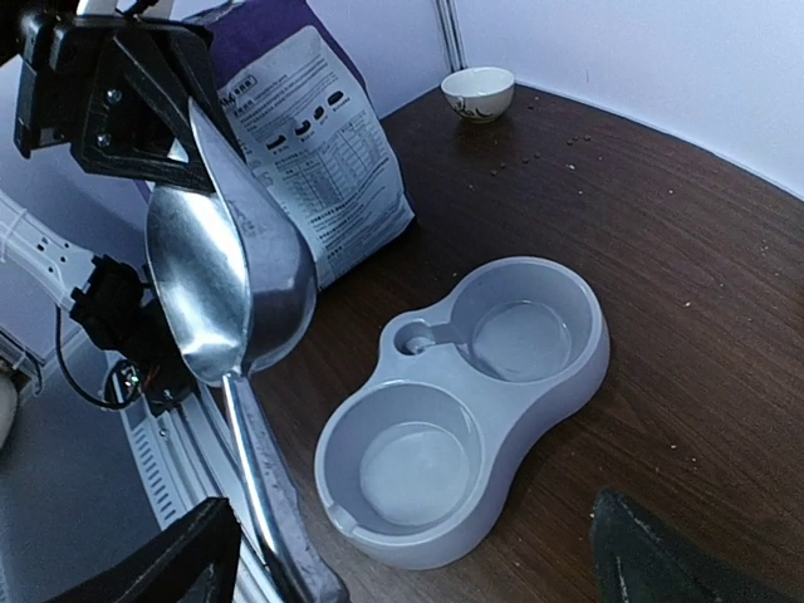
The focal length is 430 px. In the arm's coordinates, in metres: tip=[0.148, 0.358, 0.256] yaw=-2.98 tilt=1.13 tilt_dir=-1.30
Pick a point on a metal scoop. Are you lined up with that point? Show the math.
Metal scoop: at (260, 256)
Going straight down, the gripper lands at: (488, 573)
Gap right in the picture ≈ -0.028 m
Gap up in the picture ≈ 0.056 m
Picture right, in the arm's axes = (cos(yaw), sin(yaw)) = (cos(-2.98), sin(-2.98)) = (-0.987, -0.161)
Picture up, in the arm's axes = (-sin(yaw), cos(yaw)) = (0.161, -0.987)
Move = gap right · picture right + gap up · picture up = -0.028 · (-0.987, -0.161) + 0.056 · (0.161, -0.987) = (0.037, -0.051) m
Target = tip + move = (0.148, 0.358) + (0.037, -0.051) = (0.185, 0.307) m
Distance to move = √(0.037² + (-0.051)²) = 0.063 m
Lined up (within 0.02 m)? 0.063 ≥ 0.02, so no
